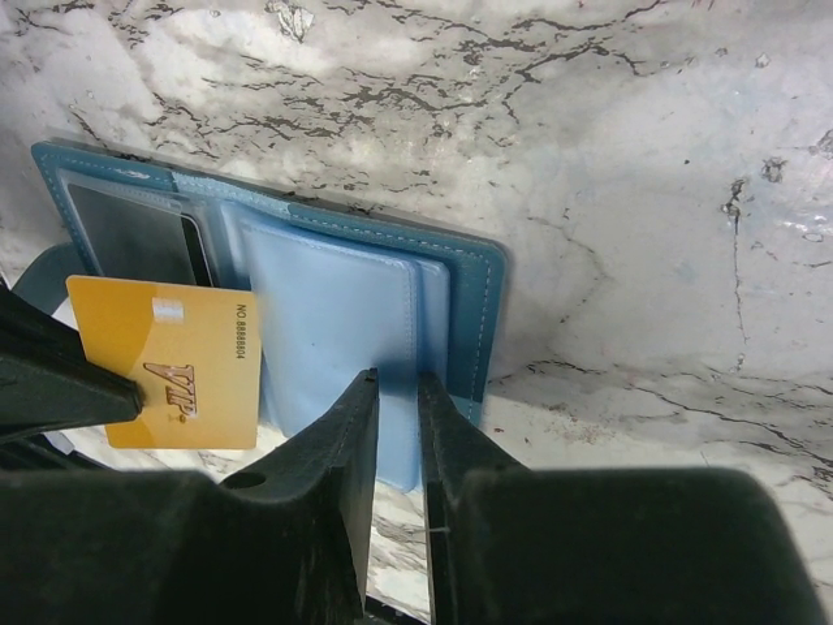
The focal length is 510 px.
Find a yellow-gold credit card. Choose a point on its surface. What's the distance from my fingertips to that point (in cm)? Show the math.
Where the fingertips would meet: pixel (400, 383), depth ≈ 14.9 cm
Yellow-gold credit card: pixel (186, 341), depth ≈ 16.6 cm
Forward = object depth − fingertip depth = 16.6 − 14.9 = 1.7 cm
Right of the fingertips ≈ -7.0 cm
Down from the fingertips ≈ -1.1 cm
Straight-line distance = √(forward² + right² + down²) = √(1.7² + (-7.0)² + (-1.1)²) = 7.3 cm
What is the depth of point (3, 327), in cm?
14.9
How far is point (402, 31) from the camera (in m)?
0.102
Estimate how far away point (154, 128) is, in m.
0.147
